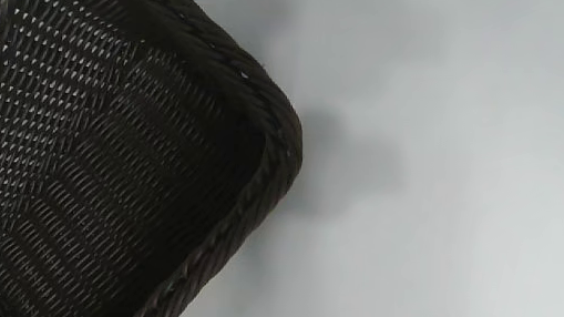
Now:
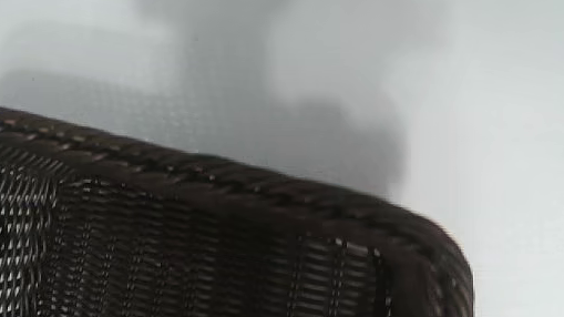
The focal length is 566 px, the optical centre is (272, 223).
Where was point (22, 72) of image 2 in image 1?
hidden
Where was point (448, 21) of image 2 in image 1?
[449, 43]
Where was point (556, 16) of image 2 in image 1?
[555, 38]
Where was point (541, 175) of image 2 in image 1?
[541, 194]
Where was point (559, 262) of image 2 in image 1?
[560, 279]
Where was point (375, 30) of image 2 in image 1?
[377, 52]
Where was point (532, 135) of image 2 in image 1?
[532, 155]
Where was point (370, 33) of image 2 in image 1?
[373, 55]
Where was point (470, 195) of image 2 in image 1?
[472, 213]
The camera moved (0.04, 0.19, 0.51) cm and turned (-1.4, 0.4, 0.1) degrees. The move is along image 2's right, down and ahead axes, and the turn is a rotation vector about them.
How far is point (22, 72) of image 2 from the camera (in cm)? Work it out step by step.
In image 1: hidden, so can't triangulate
Depth by eye ≈ 41.3 cm
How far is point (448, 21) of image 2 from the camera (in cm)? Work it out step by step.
In image 1: (449, 43)
Lens distortion: small
Corrected for the turn = (449, 43) rotated by (1.4, -0.4, -0.1) degrees = (446, 28)
Parallax in y = 28 − 21 = 7 px, too small to triangulate
Depth by eye ≈ 32.0 cm
